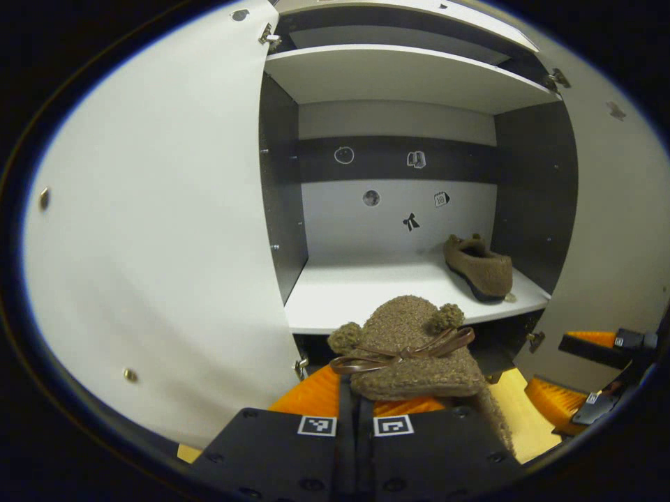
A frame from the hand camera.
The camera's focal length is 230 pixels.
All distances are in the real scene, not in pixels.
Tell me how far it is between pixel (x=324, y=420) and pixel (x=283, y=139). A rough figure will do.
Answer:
Looks like 426 mm.
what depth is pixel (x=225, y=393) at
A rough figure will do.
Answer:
Depth: 131 mm.
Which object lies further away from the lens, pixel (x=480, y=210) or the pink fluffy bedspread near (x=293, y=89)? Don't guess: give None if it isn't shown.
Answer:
None
